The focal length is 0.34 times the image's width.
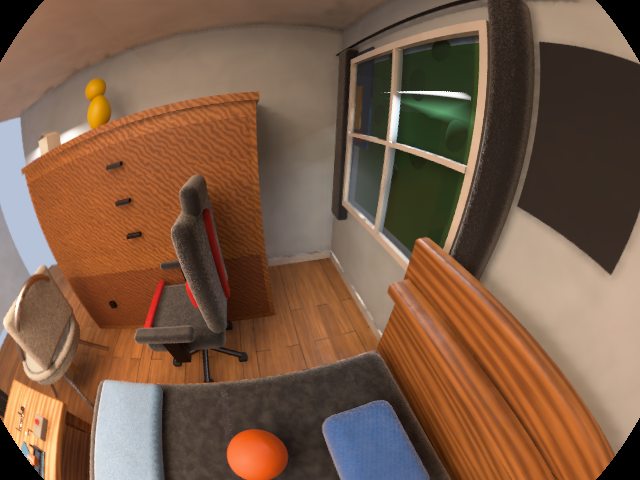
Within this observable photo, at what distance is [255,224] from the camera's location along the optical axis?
1.49 m

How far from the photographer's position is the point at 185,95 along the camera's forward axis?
1.45 meters

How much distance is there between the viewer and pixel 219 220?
138.6cm

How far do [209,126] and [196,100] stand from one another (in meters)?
0.18

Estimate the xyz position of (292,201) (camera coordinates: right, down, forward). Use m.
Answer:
(-0.299, -0.419, 2.364)

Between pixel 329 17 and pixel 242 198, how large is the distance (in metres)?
1.75

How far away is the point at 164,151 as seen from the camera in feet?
3.39

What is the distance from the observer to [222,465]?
0.48 meters

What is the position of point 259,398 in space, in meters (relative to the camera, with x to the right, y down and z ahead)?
(-0.269, 0.705, 0.780)

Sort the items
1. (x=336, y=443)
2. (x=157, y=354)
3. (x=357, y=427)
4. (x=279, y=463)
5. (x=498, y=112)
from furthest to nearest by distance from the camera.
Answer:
(x=157, y=354) → (x=357, y=427) → (x=336, y=443) → (x=498, y=112) → (x=279, y=463)

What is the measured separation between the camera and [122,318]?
1.49 metres

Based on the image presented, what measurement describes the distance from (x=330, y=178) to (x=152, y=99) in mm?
2066

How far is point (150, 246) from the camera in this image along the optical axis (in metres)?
1.29

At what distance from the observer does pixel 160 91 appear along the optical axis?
133.3cm

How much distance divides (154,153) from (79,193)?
29.85 inches

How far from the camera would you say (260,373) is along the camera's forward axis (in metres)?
1.49

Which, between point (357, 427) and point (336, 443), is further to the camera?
point (357, 427)

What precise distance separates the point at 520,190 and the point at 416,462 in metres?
1.06

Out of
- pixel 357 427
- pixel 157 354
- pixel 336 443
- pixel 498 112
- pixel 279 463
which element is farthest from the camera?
pixel 157 354

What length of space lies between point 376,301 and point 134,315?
91.50 inches

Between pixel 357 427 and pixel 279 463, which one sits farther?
pixel 357 427

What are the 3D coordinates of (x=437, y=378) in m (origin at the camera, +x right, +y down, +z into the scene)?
(0.498, 0.587, 0.713)

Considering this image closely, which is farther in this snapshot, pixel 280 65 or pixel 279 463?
pixel 280 65
